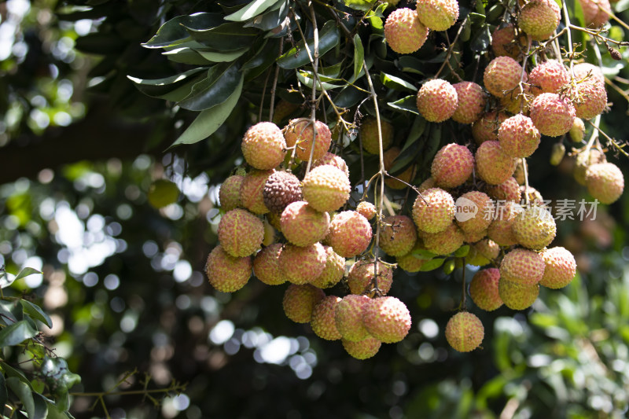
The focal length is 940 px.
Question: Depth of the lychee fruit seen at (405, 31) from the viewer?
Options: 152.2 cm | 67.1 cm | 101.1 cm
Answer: 67.1 cm

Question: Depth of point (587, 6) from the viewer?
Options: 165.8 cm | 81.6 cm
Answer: 81.6 cm

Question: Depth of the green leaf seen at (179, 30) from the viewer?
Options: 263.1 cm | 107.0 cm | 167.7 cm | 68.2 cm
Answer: 68.2 cm

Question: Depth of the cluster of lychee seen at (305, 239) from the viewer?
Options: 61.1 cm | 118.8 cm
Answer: 61.1 cm

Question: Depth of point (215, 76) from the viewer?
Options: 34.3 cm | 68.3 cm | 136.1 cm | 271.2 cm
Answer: 68.3 cm

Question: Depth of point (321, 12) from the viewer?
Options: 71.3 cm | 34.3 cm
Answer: 71.3 cm

